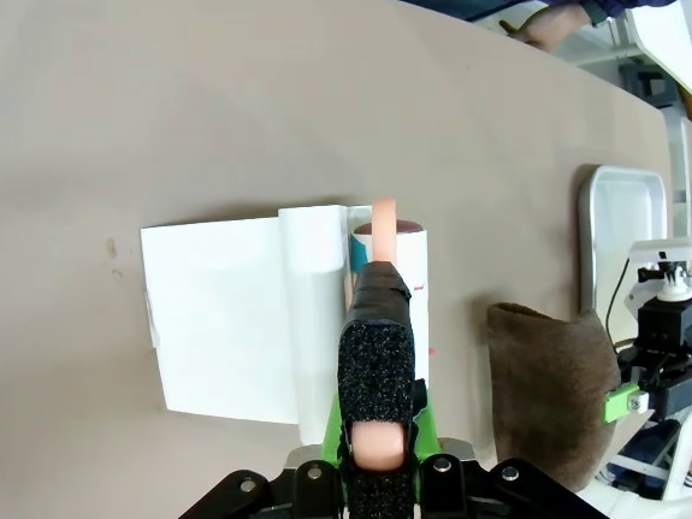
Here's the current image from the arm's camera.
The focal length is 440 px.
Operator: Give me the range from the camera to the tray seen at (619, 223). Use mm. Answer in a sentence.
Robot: The estimated depth of the tray seen at (619, 223) from the camera is 513 millimeters.
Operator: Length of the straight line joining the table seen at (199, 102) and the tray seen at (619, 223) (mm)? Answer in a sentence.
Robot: Between the table seen at (199, 102) and the tray seen at (619, 223), the distance is 537 millimeters.
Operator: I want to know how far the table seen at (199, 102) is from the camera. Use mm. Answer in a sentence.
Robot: Relative to the camera, the table seen at (199, 102) sits at a depth of 228 millimeters.
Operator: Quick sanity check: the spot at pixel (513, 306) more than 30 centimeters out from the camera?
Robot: yes
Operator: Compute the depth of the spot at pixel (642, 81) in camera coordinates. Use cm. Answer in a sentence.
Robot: Looking through the camera, the spot at pixel (642, 81) is about 252.9 centimeters away.
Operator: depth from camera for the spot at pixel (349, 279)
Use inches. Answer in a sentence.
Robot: In this image, the depth of the spot at pixel (349, 279) is roughly 7.3 inches.
